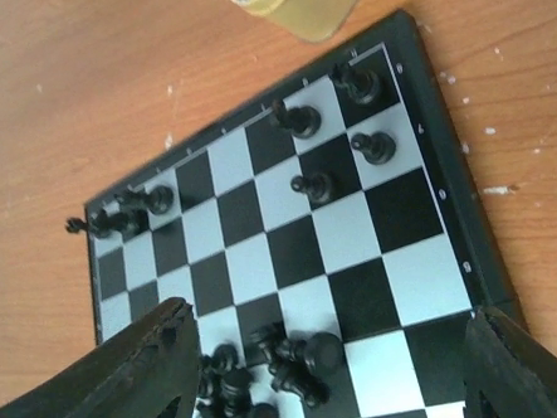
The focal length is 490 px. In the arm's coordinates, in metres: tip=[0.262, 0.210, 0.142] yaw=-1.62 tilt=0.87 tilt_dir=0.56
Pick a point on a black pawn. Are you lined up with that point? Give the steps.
Black pawn: pixel (377, 146)
Spot straight below the gripper: (515, 287)
Gap right in the picture: about -0.050 m
Gap up in the picture: about 0.062 m
Picture right, in the arm's axes = (cos(yaw), sin(yaw)) = (cos(-1.62), sin(-1.62)) = (-0.049, -0.999)
Picture up, in the arm's axes = (-sin(yaw), cos(yaw)) = (0.999, -0.049)
Move = gap right * picture right + gap up * picture up = -0.050 * (-0.049, -0.999) + 0.062 * (0.999, -0.049) = (0.064, 0.047) m
Goal = tip + move = (0.262, 0.210) + (0.064, 0.047) = (0.326, 0.257) m
Length of the move = sqrt(0.064^2 + 0.047^2) = 0.079 m
Lined up (within 0.02 m)? 0.079 >= 0.02, so no
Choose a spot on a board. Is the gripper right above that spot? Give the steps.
Board: pixel (386, 266)
Spot straight below the gripper: (515, 287)
Gap right in the picture: about -0.052 m
Gap up in the picture: about 0.008 m
Picture right, in the arm's axes = (cos(yaw), sin(yaw)) = (cos(-1.62), sin(-1.62)) = (-0.049, -0.999)
Picture up, in the arm's axes = (-sin(yaw), cos(yaw)) = (0.999, -0.049)
Move = gap right * picture right + gap up * picture up = -0.052 * (-0.049, -0.999) + 0.008 * (0.999, -0.049) = (0.011, 0.052) m
Goal = tip + move = (0.262, 0.210) + (0.011, 0.052) = (0.273, 0.262) m
Length of the move = sqrt(0.011^2 + 0.052^2) = 0.053 m
Lined up (within 0.02 m)? 0.053 >= 0.02, so no
